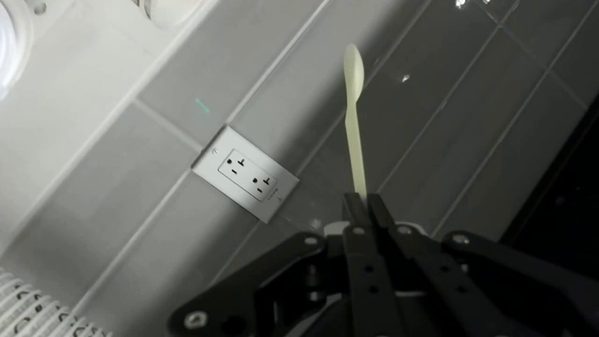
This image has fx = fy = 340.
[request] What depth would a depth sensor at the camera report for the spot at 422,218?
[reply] 482 mm.
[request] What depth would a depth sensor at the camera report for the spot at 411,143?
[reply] 474 mm.
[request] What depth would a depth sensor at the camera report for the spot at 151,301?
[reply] 420 mm.
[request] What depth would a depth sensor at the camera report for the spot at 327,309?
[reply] 96 mm.
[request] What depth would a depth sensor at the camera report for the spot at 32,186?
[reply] 384 mm.
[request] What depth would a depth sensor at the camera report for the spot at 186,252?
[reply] 425 mm.
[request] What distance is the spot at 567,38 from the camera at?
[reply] 519 mm.
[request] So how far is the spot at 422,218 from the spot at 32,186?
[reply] 483 mm.
